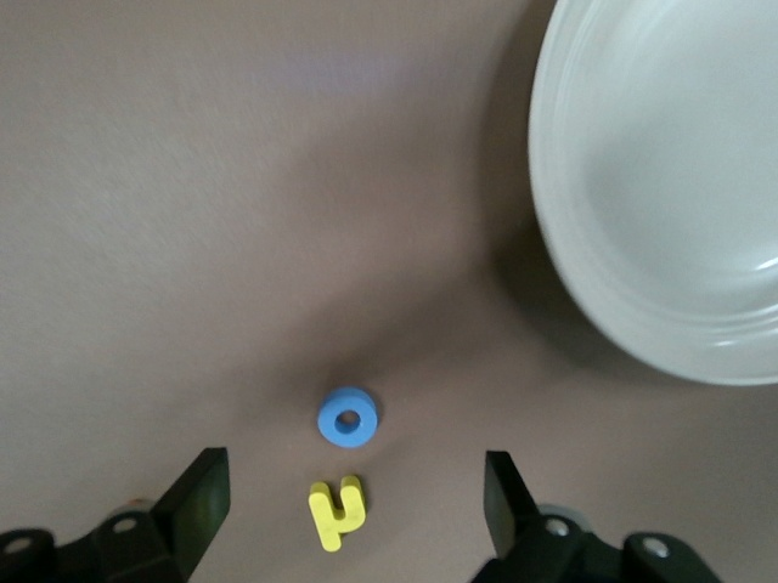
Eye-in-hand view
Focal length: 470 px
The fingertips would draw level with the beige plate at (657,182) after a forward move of 0.030m.
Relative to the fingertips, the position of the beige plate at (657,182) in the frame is higher.
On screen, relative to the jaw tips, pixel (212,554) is lower.
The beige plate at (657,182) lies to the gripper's right.
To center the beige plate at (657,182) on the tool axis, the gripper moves 0.115m right and 0.100m up.
